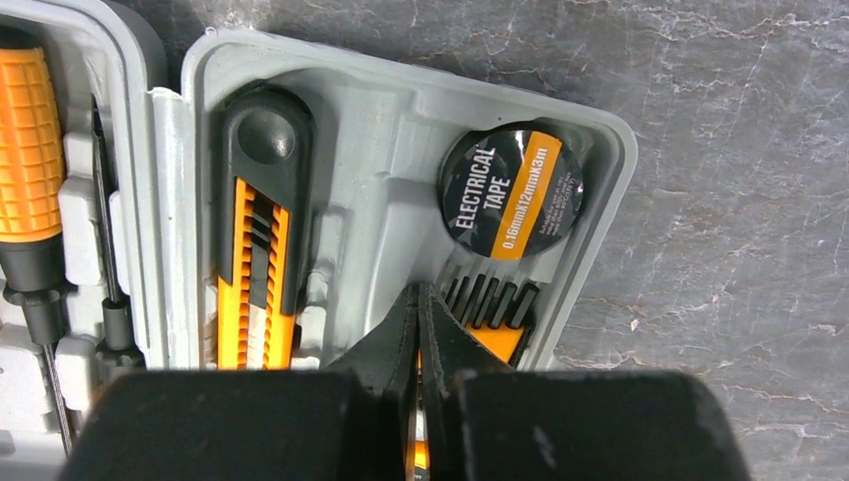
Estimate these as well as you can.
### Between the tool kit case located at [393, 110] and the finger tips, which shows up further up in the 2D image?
The tool kit case located at [393, 110] is further up in the 2D image.

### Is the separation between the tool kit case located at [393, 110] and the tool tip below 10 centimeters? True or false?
True

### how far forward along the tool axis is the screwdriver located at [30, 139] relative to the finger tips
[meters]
Close to 0.009 meters.

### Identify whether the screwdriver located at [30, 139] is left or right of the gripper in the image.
Left.

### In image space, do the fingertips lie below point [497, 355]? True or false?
False.

